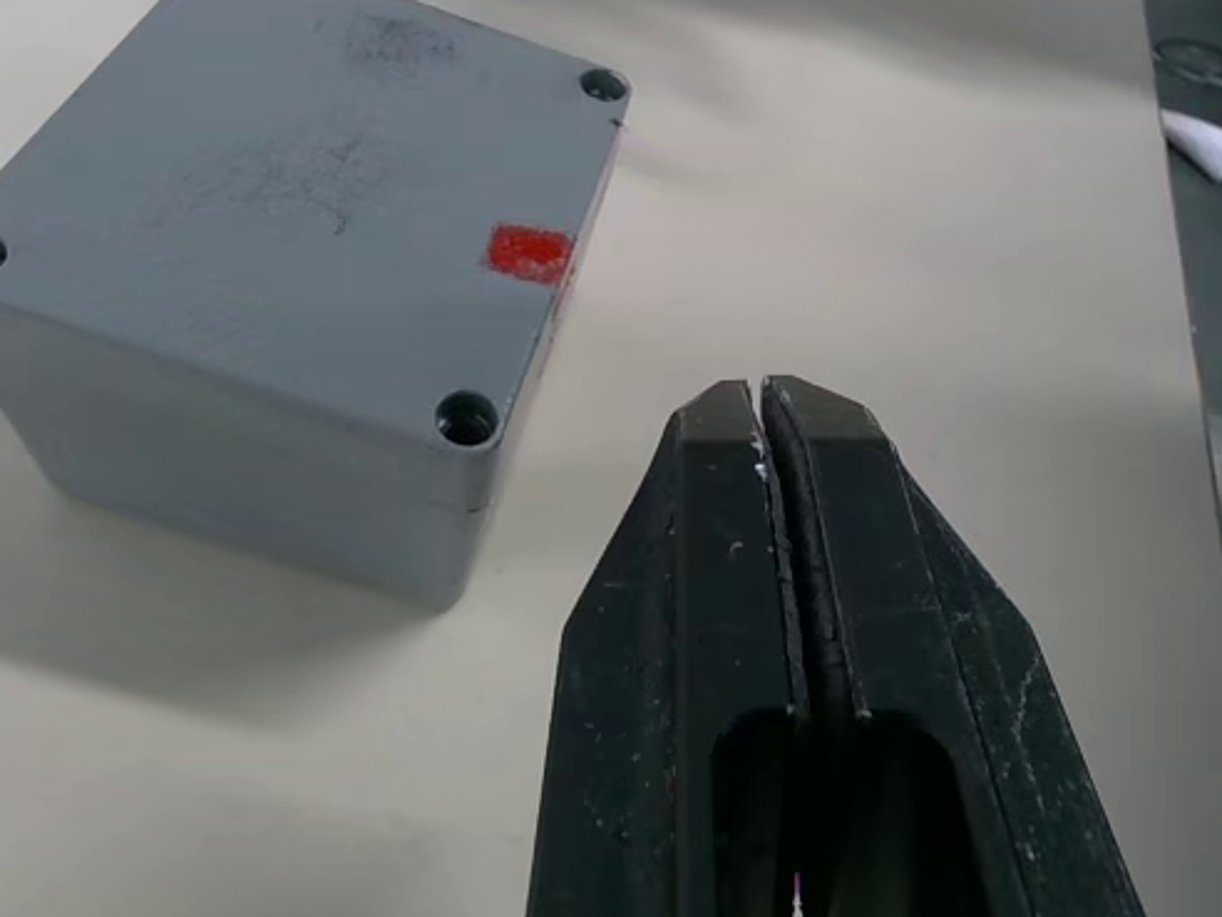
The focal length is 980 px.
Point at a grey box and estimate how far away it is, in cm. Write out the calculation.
Pixel: (252, 296)
Edges: (9, 165), (543, 353)
Span in pixels = √((543 - 9)² + (353 - 165)²) = 566 px
Physical span ≈ 6.9 cm
Depth = focal length · physical span / span in pixels = 980 · 6.9 / 566 = 11.9 cm
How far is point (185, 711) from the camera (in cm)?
13.6
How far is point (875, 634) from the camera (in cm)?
6.2
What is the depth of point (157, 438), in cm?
12.6
